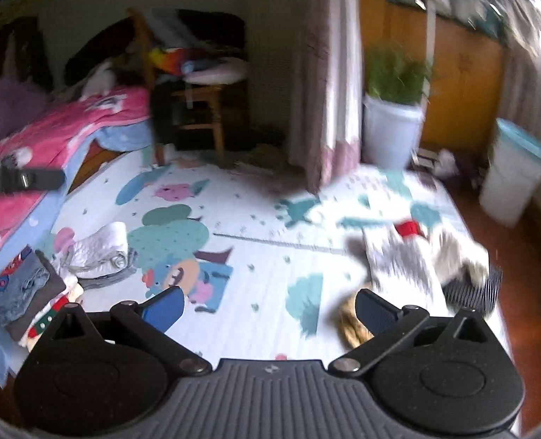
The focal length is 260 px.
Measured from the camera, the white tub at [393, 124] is 113.6cm away.
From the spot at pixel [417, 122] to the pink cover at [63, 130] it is 155.1cm.
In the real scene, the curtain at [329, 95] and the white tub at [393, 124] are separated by 58.3cm, point to point.
